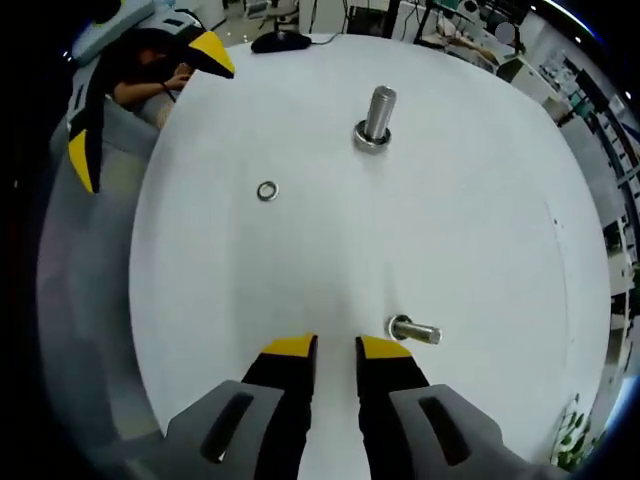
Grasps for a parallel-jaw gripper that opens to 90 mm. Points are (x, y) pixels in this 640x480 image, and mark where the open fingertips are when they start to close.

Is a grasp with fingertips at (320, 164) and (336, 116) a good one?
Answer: No

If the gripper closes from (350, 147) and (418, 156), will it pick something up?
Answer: No

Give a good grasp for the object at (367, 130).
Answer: [[360, 108], [396, 127]]

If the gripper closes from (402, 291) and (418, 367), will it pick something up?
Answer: Yes

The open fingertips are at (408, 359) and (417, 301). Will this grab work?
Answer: Yes

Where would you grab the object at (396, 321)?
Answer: [[403, 356], [421, 304]]

